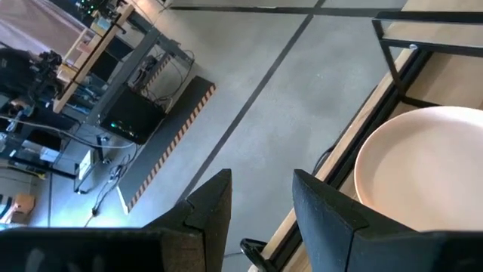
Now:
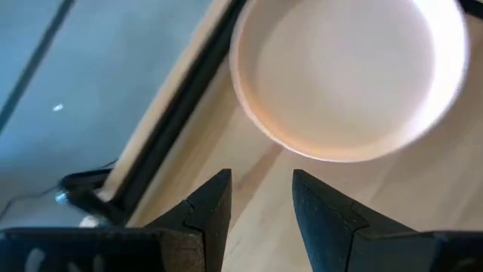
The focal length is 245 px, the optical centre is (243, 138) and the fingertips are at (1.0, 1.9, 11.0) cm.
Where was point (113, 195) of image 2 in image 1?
[270, 256]
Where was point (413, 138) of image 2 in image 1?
out of view
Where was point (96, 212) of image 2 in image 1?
[258, 265]
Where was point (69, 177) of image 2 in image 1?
[245, 239]
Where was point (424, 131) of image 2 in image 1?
out of view
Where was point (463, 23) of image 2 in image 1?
out of view
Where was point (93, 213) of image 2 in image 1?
[256, 265]
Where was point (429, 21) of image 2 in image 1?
out of view
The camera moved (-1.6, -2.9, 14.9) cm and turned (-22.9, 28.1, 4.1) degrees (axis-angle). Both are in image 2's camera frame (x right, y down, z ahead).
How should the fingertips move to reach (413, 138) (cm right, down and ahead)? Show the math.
In image 1: out of view, so can't triangulate
Depth by eye ≈ 19.3 cm
Right of the camera ≈ 13.6 cm
Down from the camera ≈ 0.0 cm
From the fingertips = (right, down, depth) - fingertips = (13.6, 0.0, 19.3) - (1.0, 1.9, 11.0) = (12.6, -1.9, 8.3) cm
Between the fingers? no
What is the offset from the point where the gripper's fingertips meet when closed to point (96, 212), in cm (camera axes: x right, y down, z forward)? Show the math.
In image 1: (258, 265)
Lens distortion: small
With the camera's turn undone = (258, 265) rotated by (22.9, -28.1, -4.1) degrees = (141, 164)
Disparity in y = 164 - 212 = -48 px
Pixels from centre = 164 - 138 = 26 px
Depth = (focal length * move down - pixels from centre * move ahead) / disparity = (245 * (-2.9) - 26 * 14.9) / (-48) = (-710.5 - 387.4) / (-48) = -1097.9 / (-48) = 22.9 cm
Right of the camera ≈ -13.9 cm
Down from the camera ≈ 7.0 cm
From the fingertips = (right, down, depth) - fingertips = (-13.9, 7.0, 22.9) - (1.0, 1.9, 11.0) = (-14.9, 5.1, 11.9) cm
Between the fingers? no
